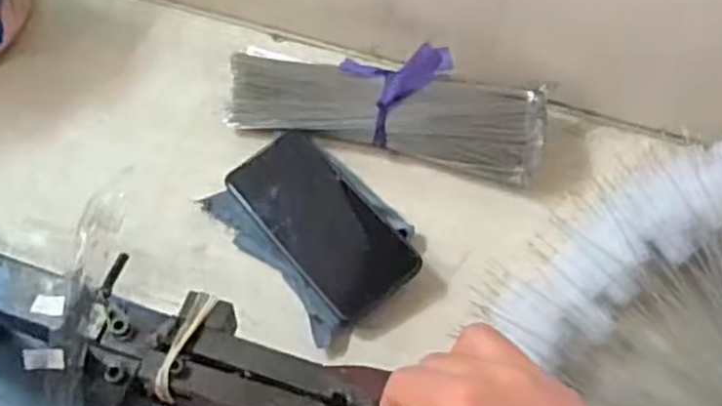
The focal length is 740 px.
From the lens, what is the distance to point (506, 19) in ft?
2.017

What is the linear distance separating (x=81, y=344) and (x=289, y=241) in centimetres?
22.6

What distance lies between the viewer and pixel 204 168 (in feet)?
2.024

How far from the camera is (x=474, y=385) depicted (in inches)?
12.01

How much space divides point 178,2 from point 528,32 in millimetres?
329

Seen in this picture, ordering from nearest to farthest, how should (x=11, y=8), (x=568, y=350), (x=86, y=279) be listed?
(x=86, y=279) < (x=568, y=350) < (x=11, y=8)

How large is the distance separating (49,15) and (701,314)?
61.5 cm

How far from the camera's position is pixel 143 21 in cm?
70.9

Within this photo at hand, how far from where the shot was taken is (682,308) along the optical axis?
552 mm

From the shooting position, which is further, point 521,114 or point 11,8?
point 11,8

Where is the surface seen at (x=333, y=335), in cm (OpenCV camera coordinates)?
(-2.0, 9.7, 53.8)

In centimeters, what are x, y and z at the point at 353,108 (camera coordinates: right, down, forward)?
(-0.7, -7.8, 62.3)

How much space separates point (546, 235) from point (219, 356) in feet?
0.925

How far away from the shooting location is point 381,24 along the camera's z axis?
2.188ft

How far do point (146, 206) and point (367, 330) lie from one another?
0.206 meters

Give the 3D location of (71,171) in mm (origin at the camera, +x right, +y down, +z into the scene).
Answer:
(-244, -27, 610)

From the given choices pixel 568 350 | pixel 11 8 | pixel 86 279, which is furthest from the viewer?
pixel 11 8

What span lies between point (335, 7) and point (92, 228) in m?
0.366

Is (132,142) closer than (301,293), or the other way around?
(301,293)

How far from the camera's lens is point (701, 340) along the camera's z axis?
0.546 meters

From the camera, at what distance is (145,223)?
0.586 meters

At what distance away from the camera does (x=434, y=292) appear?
56.9 centimetres
